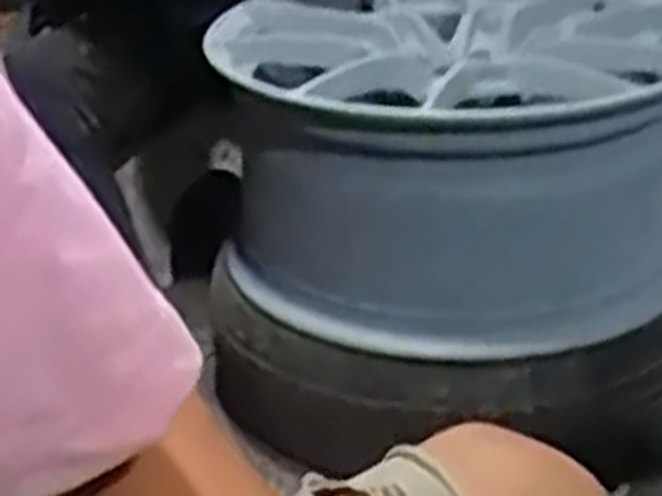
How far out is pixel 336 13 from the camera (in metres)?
1.479

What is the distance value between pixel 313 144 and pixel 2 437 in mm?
916

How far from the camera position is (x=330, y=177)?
1.227 m

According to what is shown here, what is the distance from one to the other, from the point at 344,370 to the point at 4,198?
93.9cm

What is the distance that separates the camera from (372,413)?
47.83 inches

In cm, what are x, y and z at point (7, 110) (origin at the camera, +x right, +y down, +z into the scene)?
(-8.3, -3.5, 31.7)

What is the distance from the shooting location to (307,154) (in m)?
1.226

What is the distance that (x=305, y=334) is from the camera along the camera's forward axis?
4.073 ft

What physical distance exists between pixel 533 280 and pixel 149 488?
35.23 inches

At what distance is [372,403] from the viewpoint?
4.003 feet

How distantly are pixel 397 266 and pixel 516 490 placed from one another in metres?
0.730

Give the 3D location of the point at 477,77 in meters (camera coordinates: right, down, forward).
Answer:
(0.143, -0.165, 1.183)

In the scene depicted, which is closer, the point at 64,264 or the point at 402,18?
the point at 64,264

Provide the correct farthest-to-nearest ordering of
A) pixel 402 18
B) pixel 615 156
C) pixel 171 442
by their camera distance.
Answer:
pixel 402 18 → pixel 615 156 → pixel 171 442

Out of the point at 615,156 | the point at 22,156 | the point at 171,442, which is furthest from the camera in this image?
the point at 615,156

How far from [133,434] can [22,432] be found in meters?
0.031

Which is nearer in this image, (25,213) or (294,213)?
(25,213)

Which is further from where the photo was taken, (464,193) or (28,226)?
(464,193)

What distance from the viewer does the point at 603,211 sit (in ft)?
4.036

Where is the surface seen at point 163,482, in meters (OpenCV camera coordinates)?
(-0.054, 0.075, 0.388)

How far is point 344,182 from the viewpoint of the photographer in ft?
4.036

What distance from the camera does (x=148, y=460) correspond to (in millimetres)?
394

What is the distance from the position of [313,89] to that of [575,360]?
365 mm
